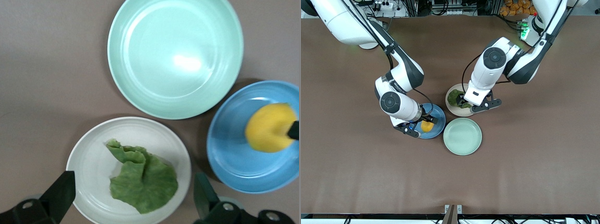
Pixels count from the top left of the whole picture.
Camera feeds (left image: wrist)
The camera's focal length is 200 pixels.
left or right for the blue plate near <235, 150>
right
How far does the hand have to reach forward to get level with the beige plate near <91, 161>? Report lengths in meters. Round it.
0.16
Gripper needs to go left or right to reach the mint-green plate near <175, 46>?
right
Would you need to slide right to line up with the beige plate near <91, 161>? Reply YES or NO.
NO
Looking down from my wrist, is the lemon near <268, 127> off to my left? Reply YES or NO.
NO
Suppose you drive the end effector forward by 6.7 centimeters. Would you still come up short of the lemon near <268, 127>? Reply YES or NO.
YES
